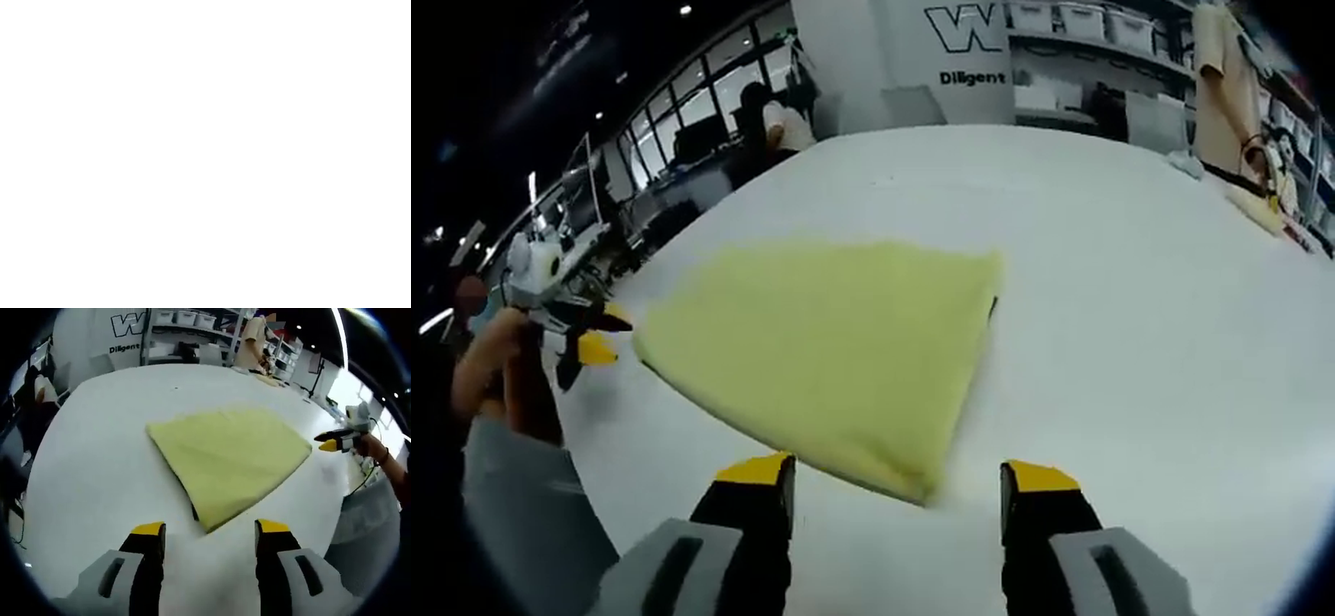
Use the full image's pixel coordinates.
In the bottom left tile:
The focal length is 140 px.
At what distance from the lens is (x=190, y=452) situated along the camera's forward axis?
8.37 inches

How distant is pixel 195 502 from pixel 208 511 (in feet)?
0.065

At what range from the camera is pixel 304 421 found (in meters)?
0.482

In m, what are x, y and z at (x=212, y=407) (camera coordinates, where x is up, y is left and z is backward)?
(0.148, -0.011, -0.347)

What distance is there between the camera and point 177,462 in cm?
19.5

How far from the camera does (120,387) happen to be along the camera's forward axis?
37.8cm

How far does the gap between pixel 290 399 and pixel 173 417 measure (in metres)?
0.839

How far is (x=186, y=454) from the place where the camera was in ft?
0.683

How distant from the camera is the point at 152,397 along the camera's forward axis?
0.338m

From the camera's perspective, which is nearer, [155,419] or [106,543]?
[106,543]

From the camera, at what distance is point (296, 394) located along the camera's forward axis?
1.068m

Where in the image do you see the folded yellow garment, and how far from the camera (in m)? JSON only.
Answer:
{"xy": [234, 459], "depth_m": 0.223}

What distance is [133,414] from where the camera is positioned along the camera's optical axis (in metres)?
0.269

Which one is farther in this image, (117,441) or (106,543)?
(117,441)

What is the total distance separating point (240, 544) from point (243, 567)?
30 millimetres

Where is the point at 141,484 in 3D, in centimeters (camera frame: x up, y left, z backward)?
(-2.9, 9.0, -16.6)

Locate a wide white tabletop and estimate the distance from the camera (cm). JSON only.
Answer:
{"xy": [96, 468], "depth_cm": 16.1}

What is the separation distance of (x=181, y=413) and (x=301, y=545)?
1.143ft

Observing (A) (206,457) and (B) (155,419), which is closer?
(A) (206,457)
